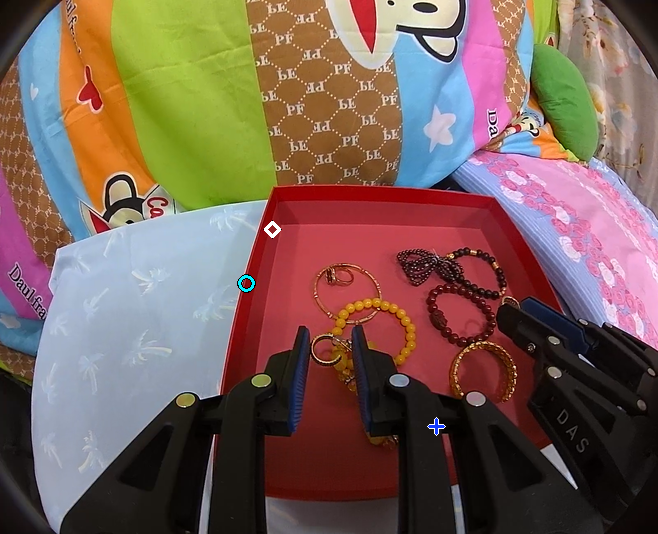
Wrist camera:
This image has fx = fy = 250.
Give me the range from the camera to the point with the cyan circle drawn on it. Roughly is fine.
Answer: 16 cm
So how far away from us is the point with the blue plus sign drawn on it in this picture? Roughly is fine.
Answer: 5 cm
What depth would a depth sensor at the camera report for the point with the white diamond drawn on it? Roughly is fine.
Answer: 23 cm
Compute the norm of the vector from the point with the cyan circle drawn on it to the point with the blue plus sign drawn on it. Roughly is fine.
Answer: 14 cm
